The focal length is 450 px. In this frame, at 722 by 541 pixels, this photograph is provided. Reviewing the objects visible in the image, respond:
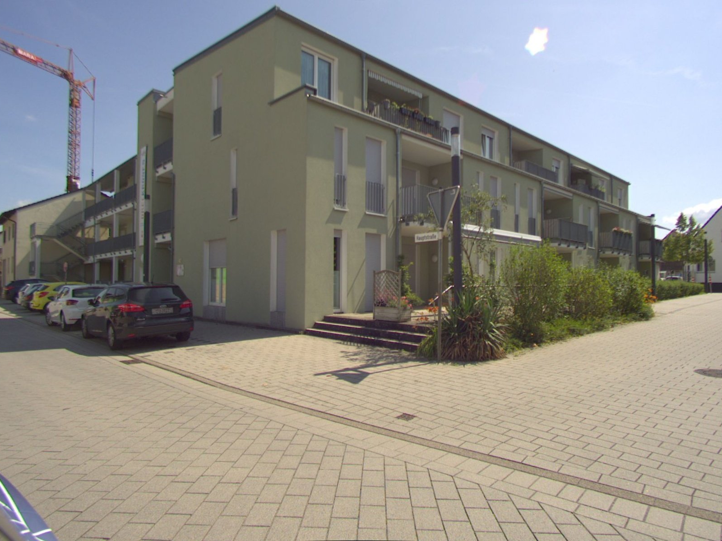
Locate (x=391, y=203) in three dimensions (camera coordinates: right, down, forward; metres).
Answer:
(0.95, -2.08, 14.37)

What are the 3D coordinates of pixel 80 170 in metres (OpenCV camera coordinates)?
(-33.58, -11.64, 53.96)

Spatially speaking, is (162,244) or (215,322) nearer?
(215,322)

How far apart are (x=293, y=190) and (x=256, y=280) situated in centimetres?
310

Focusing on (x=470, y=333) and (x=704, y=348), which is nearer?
(x=470, y=333)

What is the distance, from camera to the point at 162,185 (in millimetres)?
21252

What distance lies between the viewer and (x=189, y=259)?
57.6 feet

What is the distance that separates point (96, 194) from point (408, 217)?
32.0 m

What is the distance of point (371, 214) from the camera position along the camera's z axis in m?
14.0

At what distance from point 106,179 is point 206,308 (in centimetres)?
2443

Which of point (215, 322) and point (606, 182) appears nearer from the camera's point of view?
point (215, 322)

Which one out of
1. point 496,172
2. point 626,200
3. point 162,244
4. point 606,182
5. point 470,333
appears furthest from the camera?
point 626,200

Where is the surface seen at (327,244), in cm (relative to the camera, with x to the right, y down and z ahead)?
(-92, -69, 1250)

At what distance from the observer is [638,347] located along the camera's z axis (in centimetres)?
989

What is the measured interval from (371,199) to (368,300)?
3.04m

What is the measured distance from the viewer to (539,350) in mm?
9431

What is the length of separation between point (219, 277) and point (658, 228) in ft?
97.2

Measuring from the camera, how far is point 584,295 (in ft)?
42.2

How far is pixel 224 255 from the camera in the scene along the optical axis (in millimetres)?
15814

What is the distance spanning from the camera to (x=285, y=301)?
1264 centimetres

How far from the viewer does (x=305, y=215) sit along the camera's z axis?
1209 cm

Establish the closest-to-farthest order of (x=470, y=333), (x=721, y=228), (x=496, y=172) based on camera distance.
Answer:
(x=470, y=333) → (x=496, y=172) → (x=721, y=228)

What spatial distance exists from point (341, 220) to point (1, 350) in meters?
8.62
